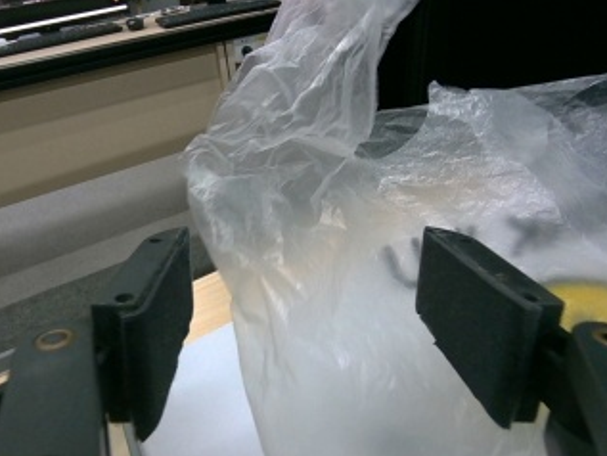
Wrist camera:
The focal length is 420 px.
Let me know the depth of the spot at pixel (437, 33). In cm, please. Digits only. 124.1
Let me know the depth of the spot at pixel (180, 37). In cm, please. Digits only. 97.6
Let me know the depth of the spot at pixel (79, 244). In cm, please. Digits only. 169.5
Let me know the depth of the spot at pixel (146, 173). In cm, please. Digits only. 220.9
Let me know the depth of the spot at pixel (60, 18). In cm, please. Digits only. 147.6
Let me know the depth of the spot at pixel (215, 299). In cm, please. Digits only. 41.3
